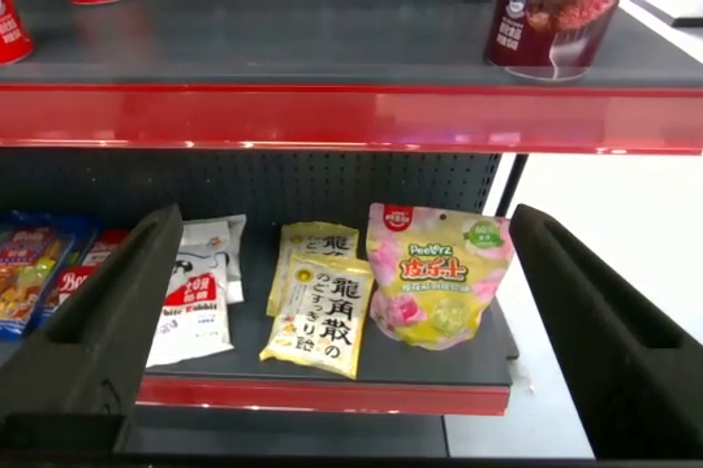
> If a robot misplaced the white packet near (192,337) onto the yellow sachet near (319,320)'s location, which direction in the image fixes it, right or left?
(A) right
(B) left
B
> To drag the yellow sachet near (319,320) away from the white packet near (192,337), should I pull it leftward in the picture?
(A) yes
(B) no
B
